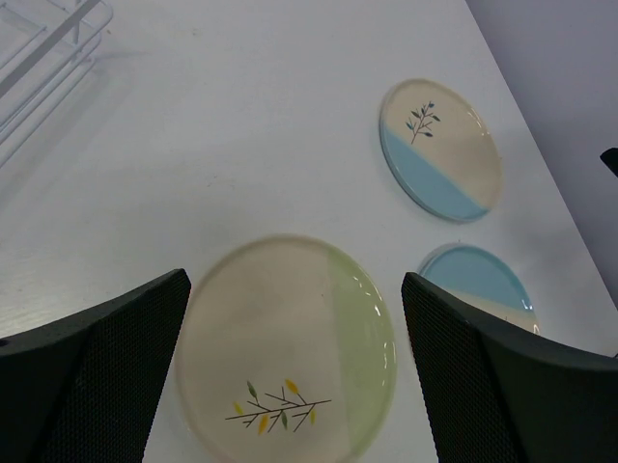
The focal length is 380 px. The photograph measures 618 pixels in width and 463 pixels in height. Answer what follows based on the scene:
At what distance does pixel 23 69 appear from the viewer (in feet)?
1.00

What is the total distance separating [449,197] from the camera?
479mm

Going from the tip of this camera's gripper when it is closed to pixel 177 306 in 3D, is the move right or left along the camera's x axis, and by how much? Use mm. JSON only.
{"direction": "left", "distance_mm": 42}

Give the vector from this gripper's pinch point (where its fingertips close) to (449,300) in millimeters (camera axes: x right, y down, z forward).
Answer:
(48, 2, -37)

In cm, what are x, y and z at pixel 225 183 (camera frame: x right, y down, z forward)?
(-7.7, -4.7, 35.4)

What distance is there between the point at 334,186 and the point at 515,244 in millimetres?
287

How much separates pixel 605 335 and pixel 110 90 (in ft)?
2.33

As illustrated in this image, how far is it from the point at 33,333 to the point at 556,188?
71.2 cm

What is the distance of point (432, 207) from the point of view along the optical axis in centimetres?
45.6

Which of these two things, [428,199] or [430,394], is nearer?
[430,394]

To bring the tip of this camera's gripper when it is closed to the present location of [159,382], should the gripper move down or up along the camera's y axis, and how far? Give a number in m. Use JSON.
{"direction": "down", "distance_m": 0.032}

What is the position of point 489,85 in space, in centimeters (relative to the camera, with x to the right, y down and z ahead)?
(29.6, -24.3, 61.1)

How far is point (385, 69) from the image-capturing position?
1.660ft

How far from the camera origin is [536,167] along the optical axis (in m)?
0.60

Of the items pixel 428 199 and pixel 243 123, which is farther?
pixel 428 199

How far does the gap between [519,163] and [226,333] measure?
0.52 metres

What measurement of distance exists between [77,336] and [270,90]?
1.226 ft

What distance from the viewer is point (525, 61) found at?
642 mm

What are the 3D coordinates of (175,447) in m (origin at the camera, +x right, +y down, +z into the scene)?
(-0.097, 0.156, 0.274)

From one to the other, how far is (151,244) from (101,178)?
0.220ft

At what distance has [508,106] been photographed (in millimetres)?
619

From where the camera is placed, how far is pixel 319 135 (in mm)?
421

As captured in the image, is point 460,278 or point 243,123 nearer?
point 243,123

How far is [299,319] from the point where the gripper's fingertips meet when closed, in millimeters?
206

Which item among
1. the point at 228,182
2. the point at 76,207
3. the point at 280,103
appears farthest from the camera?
the point at 280,103

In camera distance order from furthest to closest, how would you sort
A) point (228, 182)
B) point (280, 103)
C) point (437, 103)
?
point (437, 103) → point (280, 103) → point (228, 182)

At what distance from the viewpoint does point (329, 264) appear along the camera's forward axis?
1.237 feet
